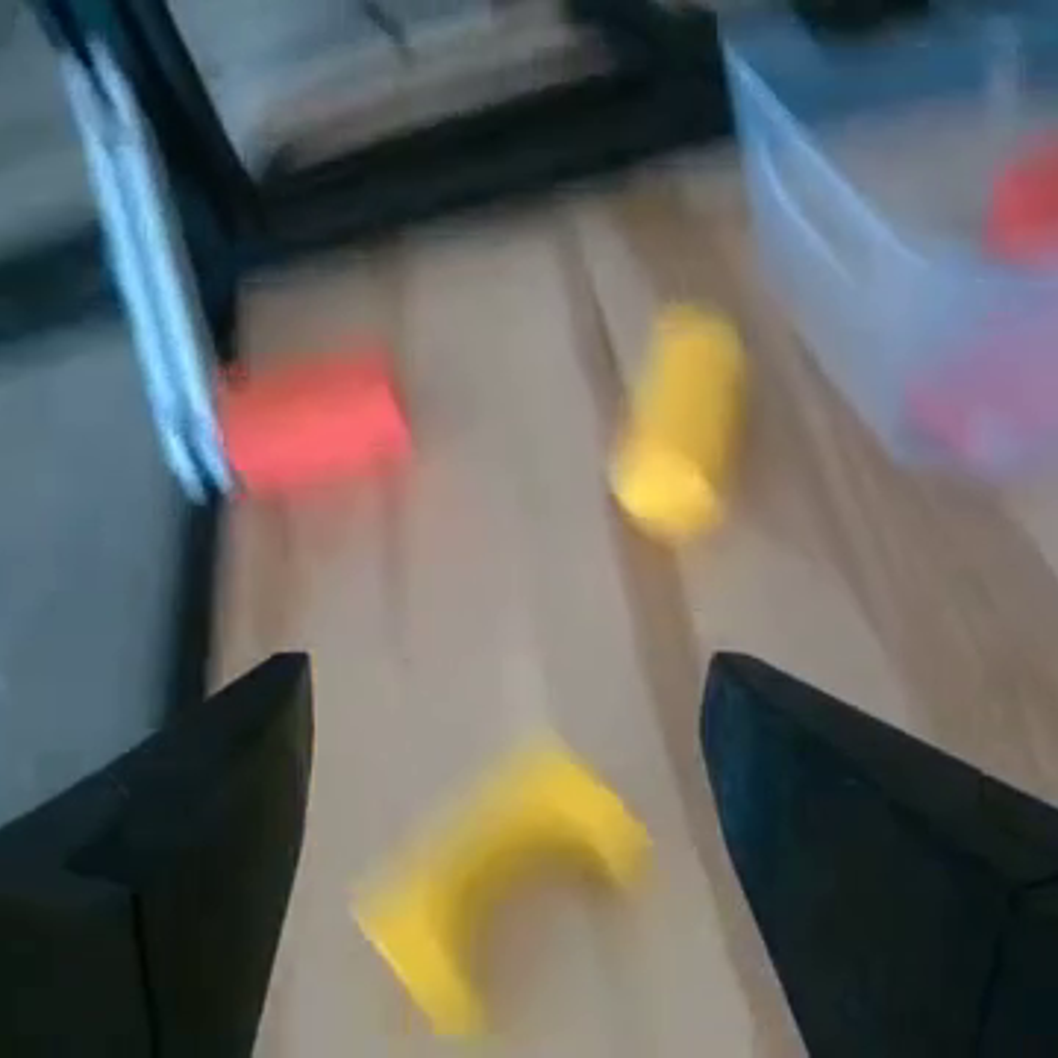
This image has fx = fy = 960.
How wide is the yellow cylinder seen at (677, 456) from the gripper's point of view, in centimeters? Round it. approximately 3 centimeters
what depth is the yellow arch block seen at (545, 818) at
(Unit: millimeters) approximately 232 millimeters
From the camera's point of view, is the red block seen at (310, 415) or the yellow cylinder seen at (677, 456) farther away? the red block
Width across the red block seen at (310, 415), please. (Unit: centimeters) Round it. approximately 4 centimeters
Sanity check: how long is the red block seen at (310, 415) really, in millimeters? approximately 63 millimeters
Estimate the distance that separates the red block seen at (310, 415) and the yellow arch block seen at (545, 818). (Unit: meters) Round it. approximately 0.16 meters
